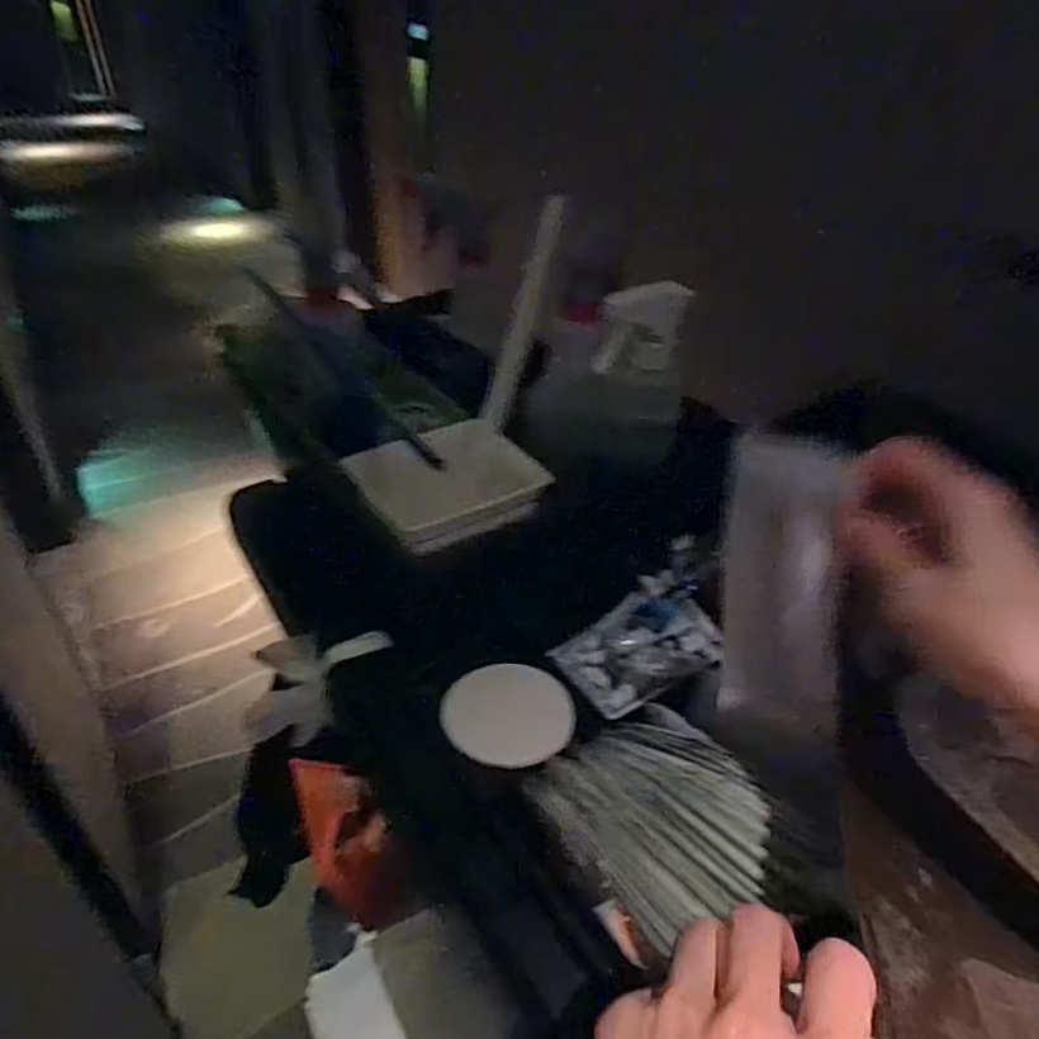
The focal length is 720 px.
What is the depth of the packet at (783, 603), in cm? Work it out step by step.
Endpoints: (793, 437), (774, 727)
True size: about 14.4 cm
Size in pixels = sqrt((793 - 774)^2 + (727 - 437)^2) = 291 px
Distance = focal length * true size / size in pixels = 720 * 14.4 / 291 = 35.6 cm
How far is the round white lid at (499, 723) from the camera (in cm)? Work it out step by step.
Endpoints: (438, 716), (576, 716)
True size: about 9.1 cm
Size in pixels = 576 - 438 = 138 px
Distance = focal length * true size / size in pixels = 720 * 9.1 / 138 = 47.5 cm
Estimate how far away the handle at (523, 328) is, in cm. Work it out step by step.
Endpoints: (562, 194), (491, 429)
True size: about 18.6 cm
Size in pixels = sqrt((562 - 491)^2 + (429 - 194)^2) = 245 px
Distance = focal length * true size / size in pixels = 720 * 18.6 / 245 = 54.7 cm
